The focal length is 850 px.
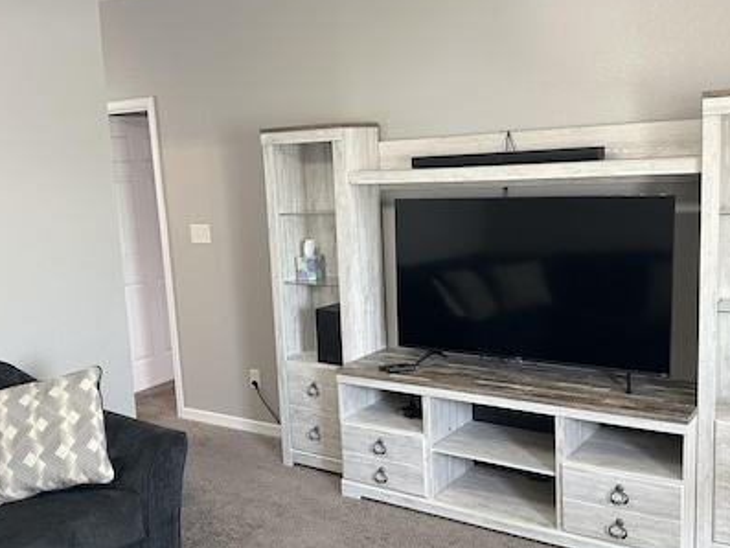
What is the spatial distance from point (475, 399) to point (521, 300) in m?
0.46

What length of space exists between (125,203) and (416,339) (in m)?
2.79

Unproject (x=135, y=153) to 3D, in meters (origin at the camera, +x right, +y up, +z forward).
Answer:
(-1.59, 0.83, 5.82)

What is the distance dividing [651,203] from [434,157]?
1.05 metres

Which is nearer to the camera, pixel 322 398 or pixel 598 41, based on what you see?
pixel 598 41

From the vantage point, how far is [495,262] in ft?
11.8

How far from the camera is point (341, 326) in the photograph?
13.4ft

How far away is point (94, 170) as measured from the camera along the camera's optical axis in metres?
3.95

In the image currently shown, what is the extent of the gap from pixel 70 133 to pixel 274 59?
3.77ft

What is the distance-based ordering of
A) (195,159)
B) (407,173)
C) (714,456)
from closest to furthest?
(714,456), (407,173), (195,159)

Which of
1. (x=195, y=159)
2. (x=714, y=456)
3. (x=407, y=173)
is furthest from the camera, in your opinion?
(x=195, y=159)

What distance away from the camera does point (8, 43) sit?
11.8 ft

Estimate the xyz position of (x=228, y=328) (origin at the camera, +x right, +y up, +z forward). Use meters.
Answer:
(-0.80, -0.32, 4.94)

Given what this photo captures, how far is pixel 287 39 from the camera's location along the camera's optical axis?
14.3 ft

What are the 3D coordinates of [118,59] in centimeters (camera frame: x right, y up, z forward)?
(-148, 128, 508)

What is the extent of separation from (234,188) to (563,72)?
1967 mm

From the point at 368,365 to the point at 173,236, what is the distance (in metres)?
1.75

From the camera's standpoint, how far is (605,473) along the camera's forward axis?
3204 millimetres

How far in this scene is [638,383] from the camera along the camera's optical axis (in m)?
3.47

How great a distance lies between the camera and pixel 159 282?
20.1 ft

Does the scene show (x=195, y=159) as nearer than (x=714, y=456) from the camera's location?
No

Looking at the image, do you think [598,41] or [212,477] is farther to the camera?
[212,477]

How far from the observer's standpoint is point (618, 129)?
11.4ft
